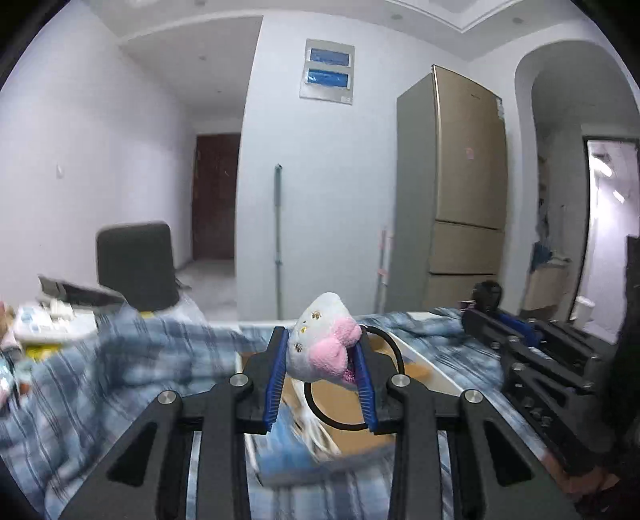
What depth does the camera see the spot at pixel (165, 206) at? (Unit: cm) -> roughly 265.2 centimeters
distance from camera to the pink bow at (323, 345)? (Unit: cm) -> roughly 9.6 centimeters
Is it the case that the spot at pixel (211, 97) lies farther from the camera than the spot at pixel (330, 397)? -> yep
